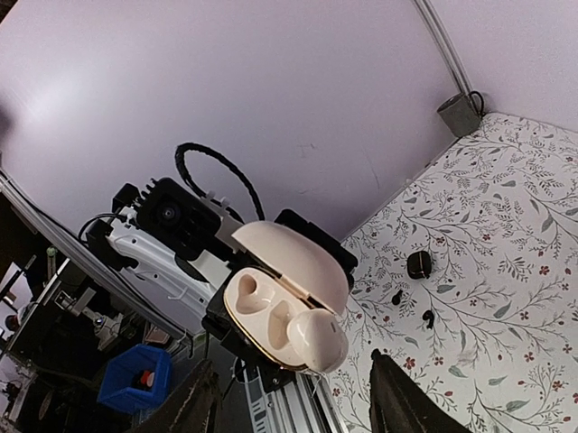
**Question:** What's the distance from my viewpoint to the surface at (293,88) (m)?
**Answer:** I'd estimate 0.619 m.

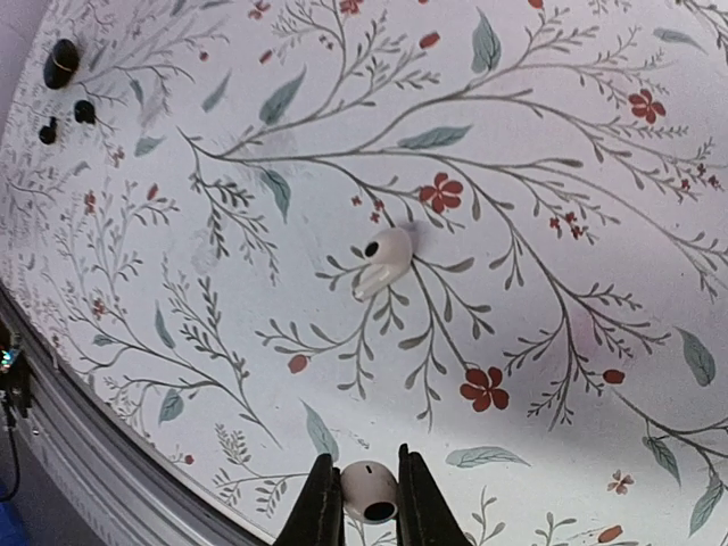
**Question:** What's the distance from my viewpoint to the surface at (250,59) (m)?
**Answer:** I'd estimate 0.174 m.

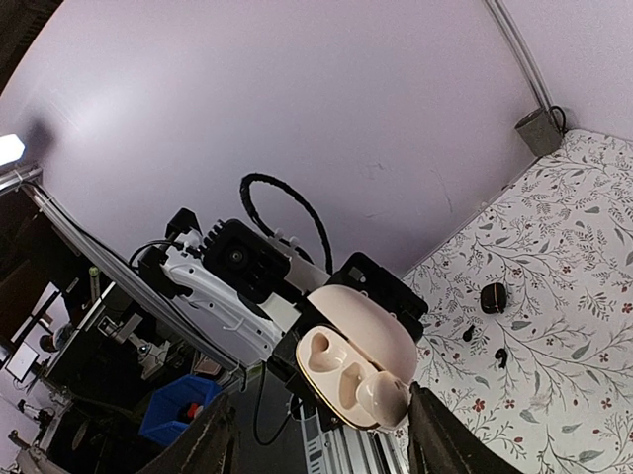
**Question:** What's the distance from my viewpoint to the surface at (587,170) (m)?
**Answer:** I'd estimate 0.513 m.

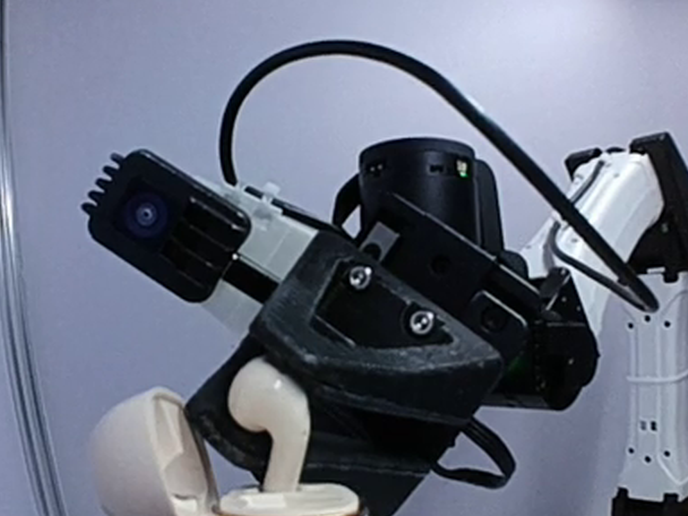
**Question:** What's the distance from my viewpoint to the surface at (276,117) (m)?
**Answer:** I'd estimate 0.753 m.

